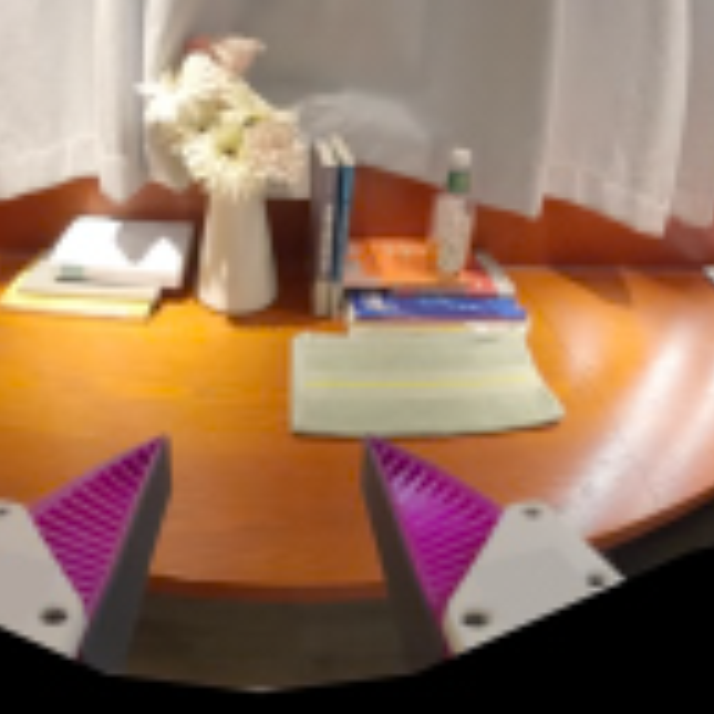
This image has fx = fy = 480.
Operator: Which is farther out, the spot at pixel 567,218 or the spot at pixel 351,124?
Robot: the spot at pixel 567,218
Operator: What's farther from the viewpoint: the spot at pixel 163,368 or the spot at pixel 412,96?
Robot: the spot at pixel 412,96
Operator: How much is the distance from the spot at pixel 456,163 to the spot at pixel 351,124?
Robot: approximately 7.5 inches
